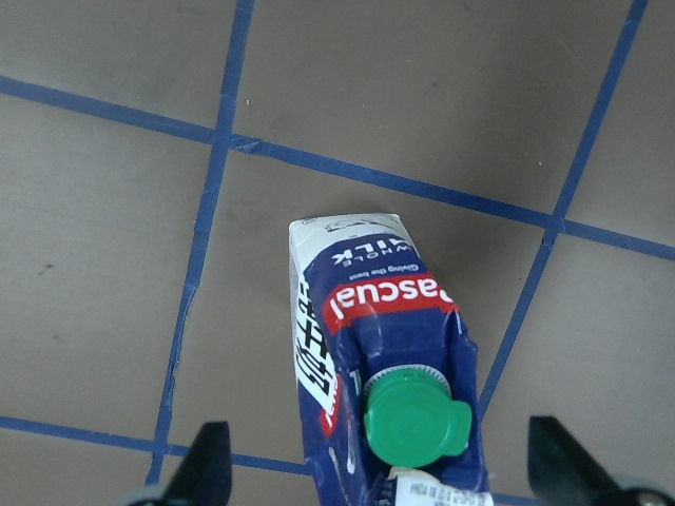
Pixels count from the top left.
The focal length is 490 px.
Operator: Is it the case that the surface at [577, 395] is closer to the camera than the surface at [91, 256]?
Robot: No
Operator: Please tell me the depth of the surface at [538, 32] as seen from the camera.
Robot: About 11.8 inches
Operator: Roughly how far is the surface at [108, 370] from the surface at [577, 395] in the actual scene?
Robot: About 14.0 inches
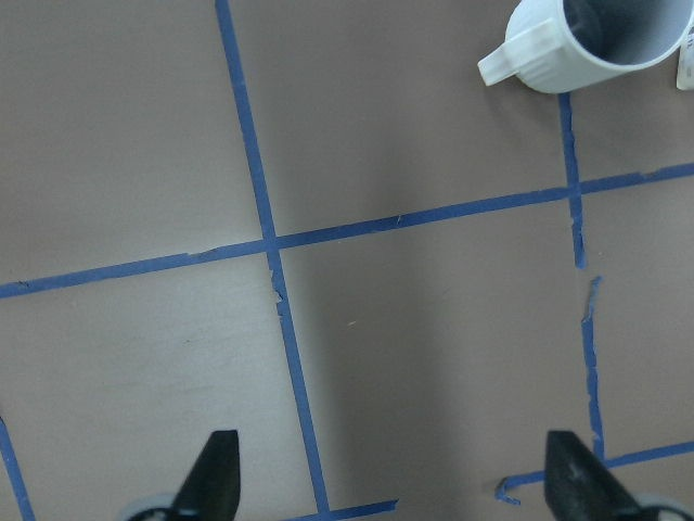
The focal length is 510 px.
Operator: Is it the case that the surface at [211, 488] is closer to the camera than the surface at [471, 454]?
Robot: Yes
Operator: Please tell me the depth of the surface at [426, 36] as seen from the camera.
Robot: About 14.5 inches
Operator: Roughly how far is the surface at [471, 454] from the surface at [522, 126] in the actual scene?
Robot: About 10.6 inches
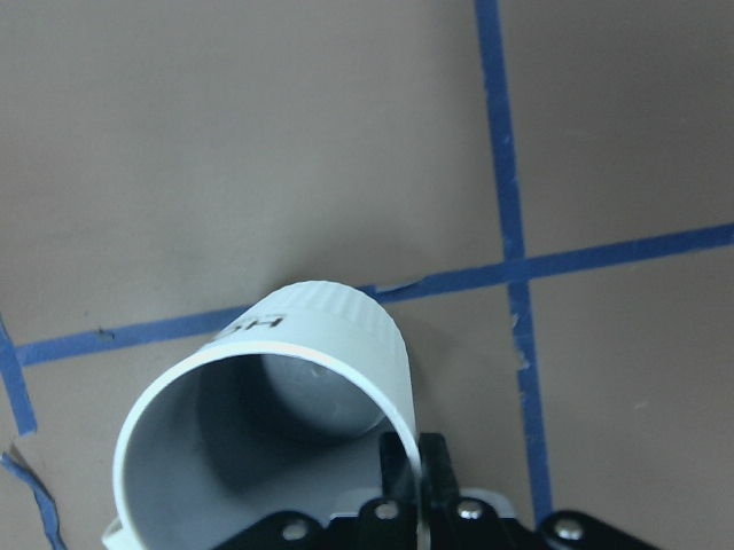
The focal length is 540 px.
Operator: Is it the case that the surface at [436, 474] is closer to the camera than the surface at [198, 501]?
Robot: Yes
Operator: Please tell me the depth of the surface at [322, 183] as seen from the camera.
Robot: About 9.2 inches
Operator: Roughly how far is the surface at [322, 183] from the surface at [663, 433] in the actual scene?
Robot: About 7.8 inches
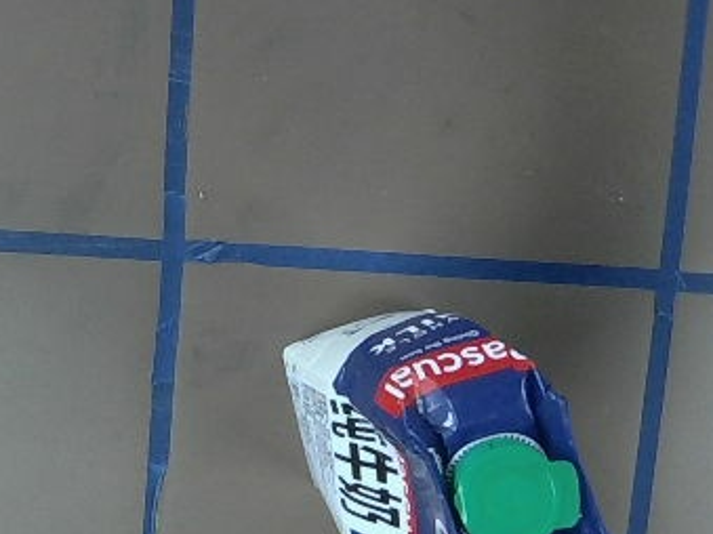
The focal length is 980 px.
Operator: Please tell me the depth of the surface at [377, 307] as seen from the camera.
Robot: About 17.9 inches
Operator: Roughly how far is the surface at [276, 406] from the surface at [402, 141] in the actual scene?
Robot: About 5.3 inches
